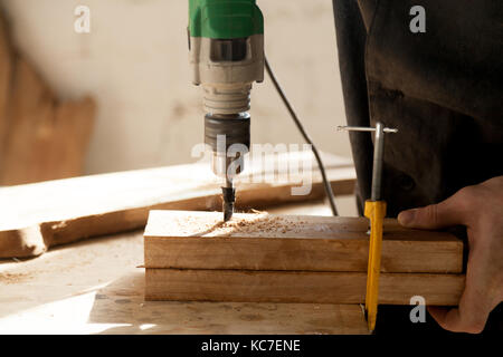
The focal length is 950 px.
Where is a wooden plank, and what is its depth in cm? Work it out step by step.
Position in the image: (297, 286)
Opposite edges: (145, 283), (463, 288)
Size in the image = sqrt((463 - 145)^2 + (288 - 283)^2) = 318 px
True size ≈ 39.9 cm
Distance from the camera = focal length * true size / size in the image = 950 * 39.9 / 318 = 119.2 cm
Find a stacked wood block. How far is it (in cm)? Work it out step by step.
Position in the image: (294, 260)
Opposite edges: (144, 253), (462, 267)
Size in the image = sqrt((462 - 144)^2 + (267 - 253)^2) = 318 px
True size ≈ 39.8 cm
Distance from the camera = focal length * true size / size in the image = 950 * 39.8 / 318 = 118.9 cm
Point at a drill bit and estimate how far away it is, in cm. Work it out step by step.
Position in the image: (228, 200)
Opposite edges: (226, 221), (229, 179)
Size in the image = sqrt((229 - 226)^2 + (221 - 179)^2) = 42 px
True size ≈ 5.5 cm
Distance from the camera = focal length * true size / size in the image = 950 * 5.5 / 42 = 124.4 cm
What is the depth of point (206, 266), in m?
1.189
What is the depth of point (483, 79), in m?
1.179
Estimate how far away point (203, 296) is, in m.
1.199
